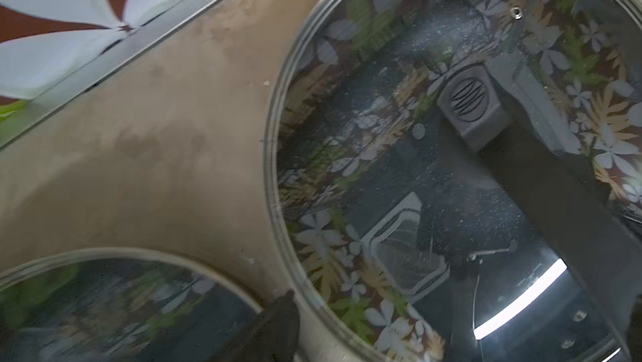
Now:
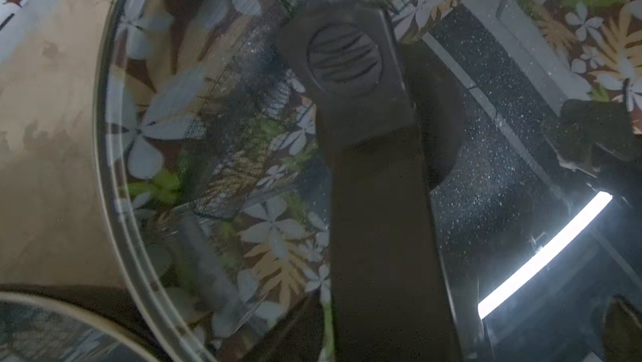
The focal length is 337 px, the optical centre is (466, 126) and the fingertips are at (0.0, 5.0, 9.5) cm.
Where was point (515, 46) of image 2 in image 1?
[529, 104]
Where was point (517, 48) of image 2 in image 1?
[530, 106]
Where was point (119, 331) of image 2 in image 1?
[228, 281]
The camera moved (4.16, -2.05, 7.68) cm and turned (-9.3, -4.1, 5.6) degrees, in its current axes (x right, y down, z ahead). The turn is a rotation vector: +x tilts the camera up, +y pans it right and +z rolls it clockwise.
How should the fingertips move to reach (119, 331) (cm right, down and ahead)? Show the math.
Same point in image 1: (228, 281)
Lens distortion: small
With the camera's turn undone = (228, 281) rotated by (9.3, 4.1, -5.6) degrees = (287, 232)
Shift in x = 287 - 119 = 168 px
Pixels from centre = 287 - 466 = -179 px
Depth = (focal length * move right - pixels from centre * move ahead) / shift = (337 * 4.16 - (-179) * 7.68) / 168 = (1401.92 - (-1374.72)) / 168 = 2776.64 / 168 = 16.5 cm
Right of the camera ~ -17.1 cm
Down from the camera ~ 9.4 cm
From the fingertips = (right, down, depth) - fingertips = (-17.1, 9.4, 16.5) - (0.0, 5.0, 9.5) = (-17.1, 4.4, 7.0) cm
Is that point where the fingertips would close? no
